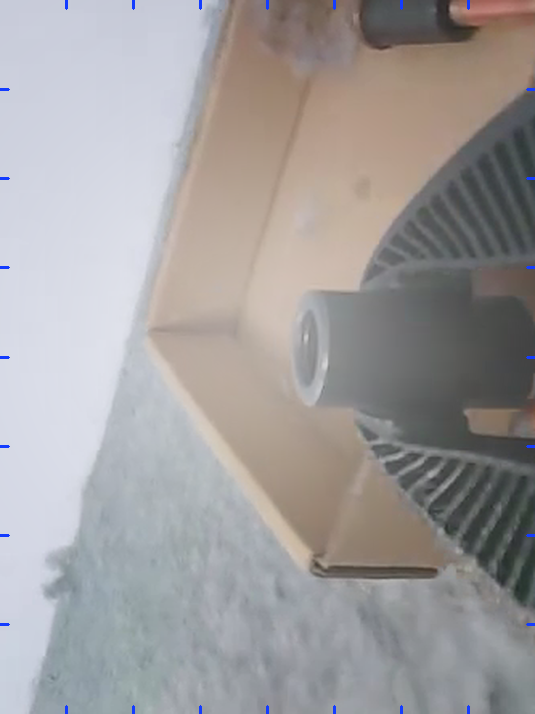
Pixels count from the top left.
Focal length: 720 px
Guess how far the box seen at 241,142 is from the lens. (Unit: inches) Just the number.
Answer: 12.1
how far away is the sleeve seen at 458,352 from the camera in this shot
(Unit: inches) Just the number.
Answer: 4.6
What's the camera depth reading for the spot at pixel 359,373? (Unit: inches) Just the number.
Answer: 4.4
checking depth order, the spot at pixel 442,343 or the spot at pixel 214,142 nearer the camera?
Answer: spot at pixel 442,343
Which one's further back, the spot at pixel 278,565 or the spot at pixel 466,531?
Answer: spot at pixel 278,565
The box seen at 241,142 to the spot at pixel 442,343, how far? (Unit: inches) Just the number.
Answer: 8.5
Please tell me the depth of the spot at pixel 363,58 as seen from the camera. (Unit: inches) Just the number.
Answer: 11.1
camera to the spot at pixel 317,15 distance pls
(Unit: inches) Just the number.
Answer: 11.9
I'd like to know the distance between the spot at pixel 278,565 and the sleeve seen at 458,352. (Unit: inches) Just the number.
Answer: 7.1
